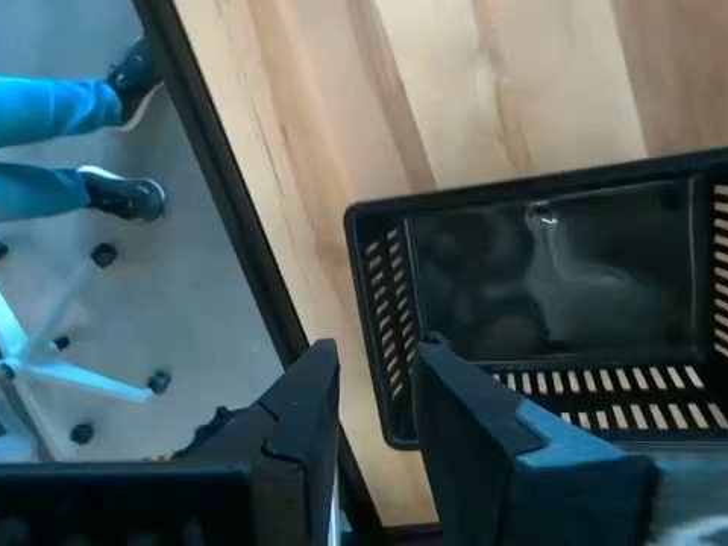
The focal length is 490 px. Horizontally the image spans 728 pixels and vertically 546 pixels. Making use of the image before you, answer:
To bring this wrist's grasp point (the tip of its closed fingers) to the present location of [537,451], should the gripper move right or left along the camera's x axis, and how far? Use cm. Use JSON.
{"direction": "right", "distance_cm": 1.8}

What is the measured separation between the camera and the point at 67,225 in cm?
126.0

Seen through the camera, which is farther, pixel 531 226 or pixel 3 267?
pixel 3 267

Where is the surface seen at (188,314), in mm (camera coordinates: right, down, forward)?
(-459, 109, 1258)

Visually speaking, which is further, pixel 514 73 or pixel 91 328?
pixel 91 328

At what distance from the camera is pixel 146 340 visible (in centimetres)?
131.2

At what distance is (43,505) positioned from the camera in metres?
0.03

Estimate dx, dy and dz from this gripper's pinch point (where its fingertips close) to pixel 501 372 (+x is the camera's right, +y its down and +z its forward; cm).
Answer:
(6.9, 3.4, 15.7)

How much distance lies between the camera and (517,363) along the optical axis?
0.27 meters

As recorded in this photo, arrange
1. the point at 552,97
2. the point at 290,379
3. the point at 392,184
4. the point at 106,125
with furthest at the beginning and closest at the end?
the point at 106,125
the point at 392,184
the point at 552,97
the point at 290,379

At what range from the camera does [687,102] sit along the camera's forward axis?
0.21 meters

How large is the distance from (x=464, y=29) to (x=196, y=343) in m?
1.20

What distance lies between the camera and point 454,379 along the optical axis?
0.278 ft

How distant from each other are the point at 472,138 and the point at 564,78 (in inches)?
1.80

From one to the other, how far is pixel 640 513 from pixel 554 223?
0.21m

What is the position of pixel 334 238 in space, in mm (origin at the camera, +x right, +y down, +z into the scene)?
(-16, -18, 267)

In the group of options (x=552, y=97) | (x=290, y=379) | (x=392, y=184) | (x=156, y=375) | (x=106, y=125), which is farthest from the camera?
(x=156, y=375)

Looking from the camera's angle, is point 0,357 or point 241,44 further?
point 0,357

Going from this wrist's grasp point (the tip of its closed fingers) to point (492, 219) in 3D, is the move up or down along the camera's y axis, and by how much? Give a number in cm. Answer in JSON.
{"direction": "up", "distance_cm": 4.5}

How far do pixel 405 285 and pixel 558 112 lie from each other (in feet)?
0.36

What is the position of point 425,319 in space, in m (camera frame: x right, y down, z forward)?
(0.033, 0.025, 0.269)

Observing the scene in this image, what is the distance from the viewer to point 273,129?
10.08 inches

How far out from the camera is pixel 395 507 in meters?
0.34

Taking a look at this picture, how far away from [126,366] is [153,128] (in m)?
0.67

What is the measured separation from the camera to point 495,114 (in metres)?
0.23

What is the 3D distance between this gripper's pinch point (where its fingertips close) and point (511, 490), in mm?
51

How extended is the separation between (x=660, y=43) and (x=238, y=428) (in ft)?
0.76
